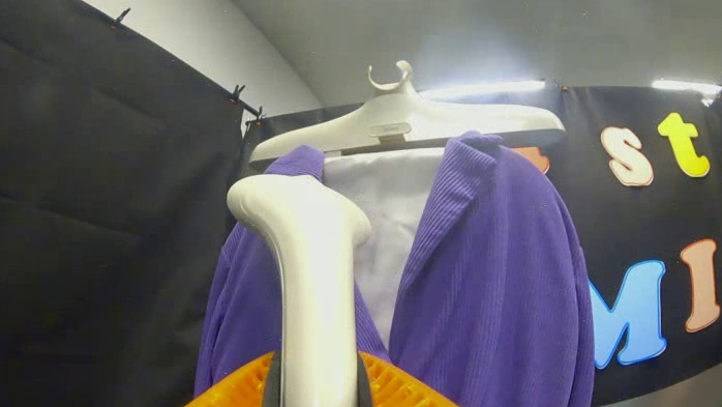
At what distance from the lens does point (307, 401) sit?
0.095 meters

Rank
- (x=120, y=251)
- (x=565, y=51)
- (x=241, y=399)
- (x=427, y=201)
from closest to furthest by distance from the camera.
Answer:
(x=241, y=399) < (x=427, y=201) < (x=120, y=251) < (x=565, y=51)

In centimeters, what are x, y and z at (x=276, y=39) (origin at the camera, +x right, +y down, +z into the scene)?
(-65.2, -155.5, 243.6)

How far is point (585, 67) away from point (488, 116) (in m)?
3.137

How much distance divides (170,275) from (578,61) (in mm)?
3398

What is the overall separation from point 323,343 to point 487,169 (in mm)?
238

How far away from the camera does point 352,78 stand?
3034 mm

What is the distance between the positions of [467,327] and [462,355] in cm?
2.5

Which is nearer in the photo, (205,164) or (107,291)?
(107,291)

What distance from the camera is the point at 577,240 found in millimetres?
267

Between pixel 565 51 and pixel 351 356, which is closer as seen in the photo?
pixel 351 356

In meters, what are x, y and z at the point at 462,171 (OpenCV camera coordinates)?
(0.091, -0.032, 0.292)

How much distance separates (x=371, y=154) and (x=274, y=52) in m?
2.682

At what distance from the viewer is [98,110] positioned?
25.15 inches

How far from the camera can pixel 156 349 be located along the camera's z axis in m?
0.638

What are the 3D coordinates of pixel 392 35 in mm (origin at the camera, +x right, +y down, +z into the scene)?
(294, -1533, 2410)

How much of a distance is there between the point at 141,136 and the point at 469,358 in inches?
37.28

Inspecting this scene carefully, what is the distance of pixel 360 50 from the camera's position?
8.562ft

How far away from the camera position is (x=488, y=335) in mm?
224

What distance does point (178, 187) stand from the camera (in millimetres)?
881

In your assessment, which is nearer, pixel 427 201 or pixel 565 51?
pixel 427 201

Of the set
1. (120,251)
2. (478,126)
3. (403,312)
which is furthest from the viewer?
(120,251)

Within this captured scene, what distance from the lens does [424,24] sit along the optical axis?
2246mm
